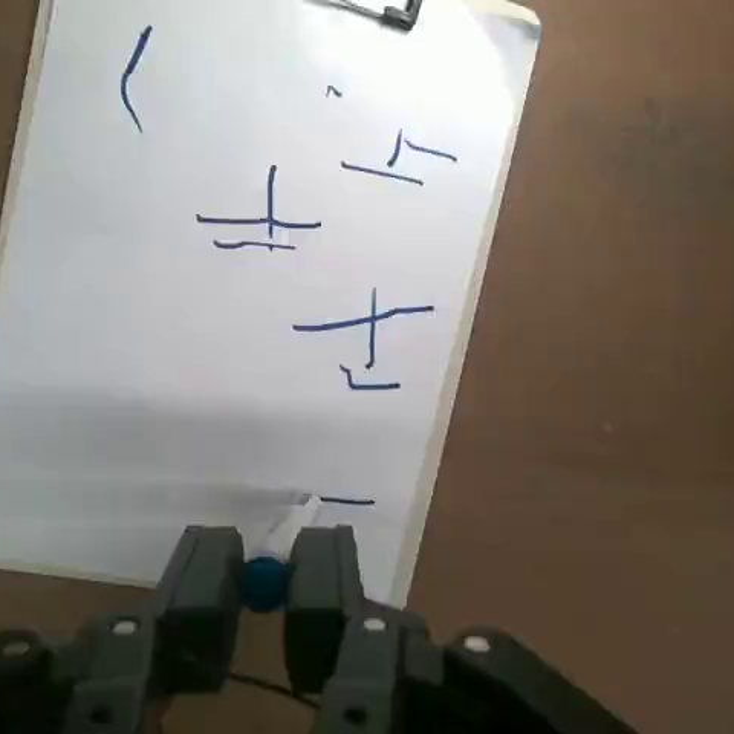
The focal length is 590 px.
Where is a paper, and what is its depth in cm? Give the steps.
Pixel: (257, 184)
Opposite edges: (1, 242), (467, 329)
Apparent size = sqrt((467 - 1)**2 + (329 - 242)**2) = 474 px
Real size ~ 21.8 cm
Distance = focal length * real size / apparent size = 590 * 21.8 / 474 = 27.1 cm
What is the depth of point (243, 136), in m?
0.265
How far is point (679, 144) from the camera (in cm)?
30.4
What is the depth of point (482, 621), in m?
0.314
